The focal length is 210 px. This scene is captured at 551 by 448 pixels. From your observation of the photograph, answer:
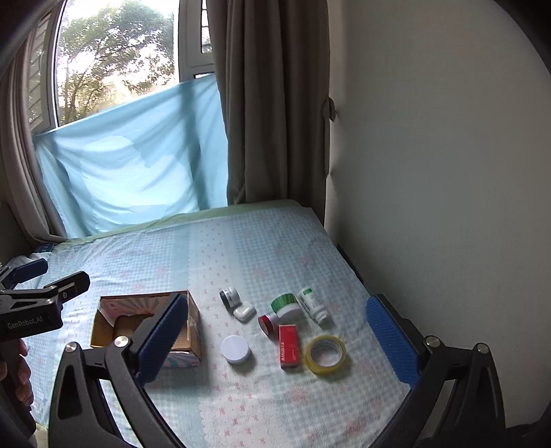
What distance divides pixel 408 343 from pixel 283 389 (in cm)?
44.7

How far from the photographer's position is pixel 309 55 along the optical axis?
0.643 meters

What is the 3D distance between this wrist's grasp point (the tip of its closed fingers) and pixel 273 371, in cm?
41.4

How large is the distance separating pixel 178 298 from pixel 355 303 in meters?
0.572

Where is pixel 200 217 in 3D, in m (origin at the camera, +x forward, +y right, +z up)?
(0.922, -0.342, 0.084)

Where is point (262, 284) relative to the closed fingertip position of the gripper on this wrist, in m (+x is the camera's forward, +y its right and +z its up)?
(0.511, -0.042, -0.113)

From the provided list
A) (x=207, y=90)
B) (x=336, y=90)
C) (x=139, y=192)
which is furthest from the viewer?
(x=139, y=192)

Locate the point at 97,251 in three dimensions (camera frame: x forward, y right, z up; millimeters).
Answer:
(741, -855, -74)

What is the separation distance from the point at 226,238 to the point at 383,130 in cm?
69.1

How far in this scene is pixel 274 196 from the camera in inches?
41.99

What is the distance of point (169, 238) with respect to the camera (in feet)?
2.668

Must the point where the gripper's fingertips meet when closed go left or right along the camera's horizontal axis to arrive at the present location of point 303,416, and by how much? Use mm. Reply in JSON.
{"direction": "right", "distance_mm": 58}

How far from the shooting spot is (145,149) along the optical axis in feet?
2.928

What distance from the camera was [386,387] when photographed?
1.174ft

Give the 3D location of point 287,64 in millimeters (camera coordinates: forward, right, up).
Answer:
(667, 48, 716)

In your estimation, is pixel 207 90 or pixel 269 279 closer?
pixel 269 279

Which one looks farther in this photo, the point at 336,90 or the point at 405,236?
the point at 336,90

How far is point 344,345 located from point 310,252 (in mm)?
369

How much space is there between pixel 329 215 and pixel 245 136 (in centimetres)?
57.7

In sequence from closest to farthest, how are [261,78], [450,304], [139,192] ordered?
[450,304] < [261,78] < [139,192]

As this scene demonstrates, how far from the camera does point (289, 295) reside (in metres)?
0.539

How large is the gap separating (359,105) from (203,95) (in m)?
0.723

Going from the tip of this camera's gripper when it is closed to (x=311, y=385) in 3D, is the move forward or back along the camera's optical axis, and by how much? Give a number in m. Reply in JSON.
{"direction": "forward", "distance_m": 0.263}

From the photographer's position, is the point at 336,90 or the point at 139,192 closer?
the point at 336,90

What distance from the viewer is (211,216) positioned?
3.024ft

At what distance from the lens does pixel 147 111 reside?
2.555ft

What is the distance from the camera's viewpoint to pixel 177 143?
934 millimetres
